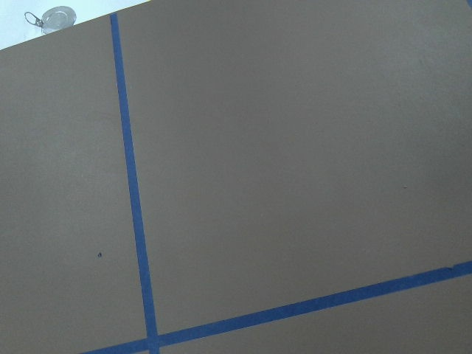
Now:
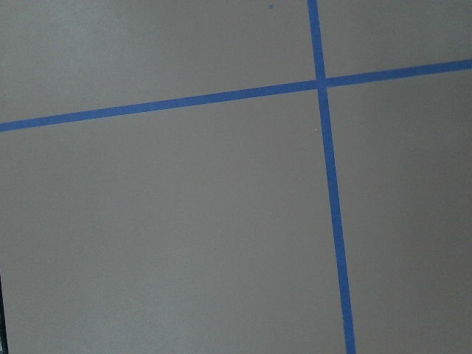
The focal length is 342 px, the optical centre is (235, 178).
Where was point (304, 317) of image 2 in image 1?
out of view
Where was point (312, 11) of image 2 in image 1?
[141, 257]
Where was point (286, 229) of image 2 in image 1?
out of view
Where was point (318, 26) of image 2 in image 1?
[147, 273]
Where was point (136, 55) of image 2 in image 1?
out of view
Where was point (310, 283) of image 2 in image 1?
out of view
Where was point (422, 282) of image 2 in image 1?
out of view
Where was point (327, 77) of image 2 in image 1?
[159, 333]
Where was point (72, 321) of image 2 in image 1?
out of view
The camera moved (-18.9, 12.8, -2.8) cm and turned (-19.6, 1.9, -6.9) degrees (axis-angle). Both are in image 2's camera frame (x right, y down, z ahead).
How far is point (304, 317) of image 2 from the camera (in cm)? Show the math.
In image 1: out of view, so can't triangulate
Estimated depth ≈ 37.1 cm
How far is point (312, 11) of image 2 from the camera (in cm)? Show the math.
In image 1: (141, 257)
Lens distortion: small
Corrected for the turn = (141, 257) rotated by (19.6, -1.9, 6.9) degrees = (128, 126)
Shift in x = 128 − 312 = -184 px
Pixels from centre = 128 − 235 = -107 px
Depth = (focal length × move right − pixels from centre × move ahead) ÷ shift = (342 × (-18.9) − (-107) × (-2.8)) ÷ (-184) = (-6463.8 − 299.6) ÷ (-184) = -6763.4 ÷ (-184) = 36.8 cm
